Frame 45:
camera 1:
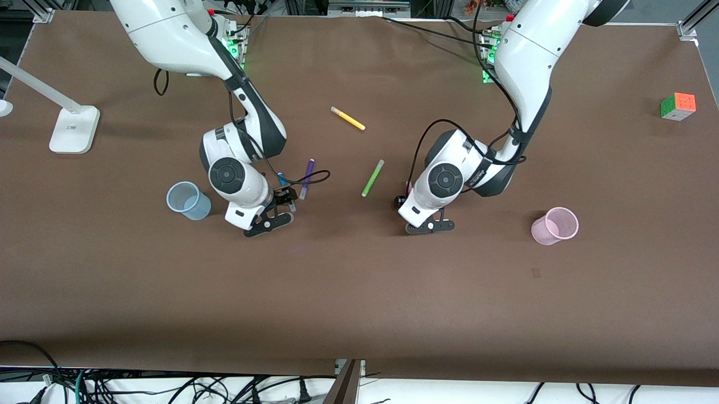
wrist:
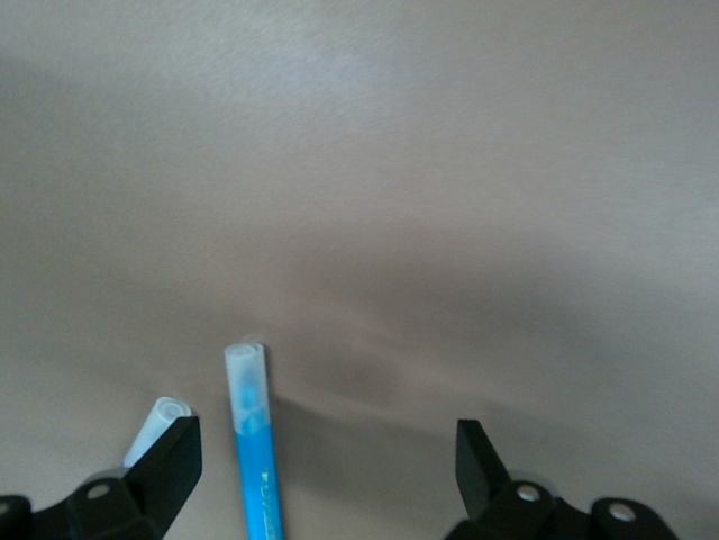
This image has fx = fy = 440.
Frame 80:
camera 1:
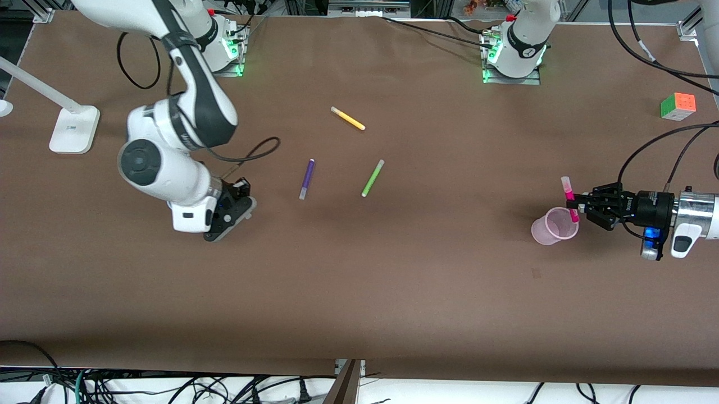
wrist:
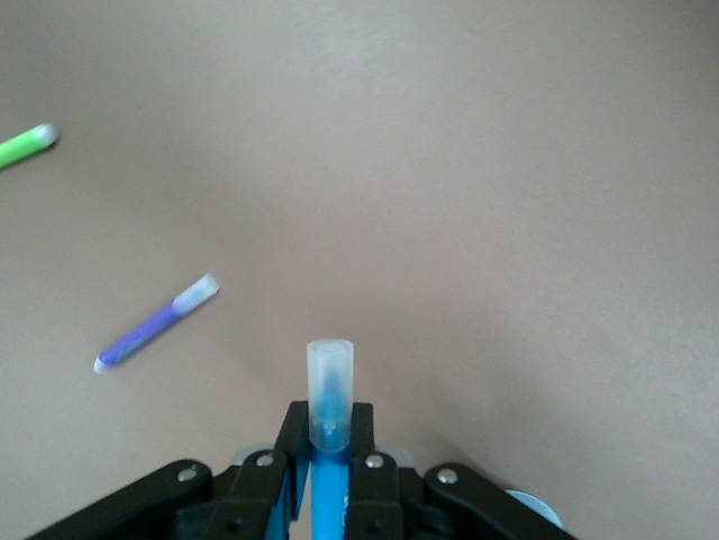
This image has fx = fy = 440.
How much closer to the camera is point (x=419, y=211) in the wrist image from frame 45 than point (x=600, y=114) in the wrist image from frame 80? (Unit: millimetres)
130
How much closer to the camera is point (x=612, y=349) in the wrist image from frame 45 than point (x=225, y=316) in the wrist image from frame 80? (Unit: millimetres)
185
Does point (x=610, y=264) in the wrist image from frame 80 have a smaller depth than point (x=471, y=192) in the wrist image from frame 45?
no
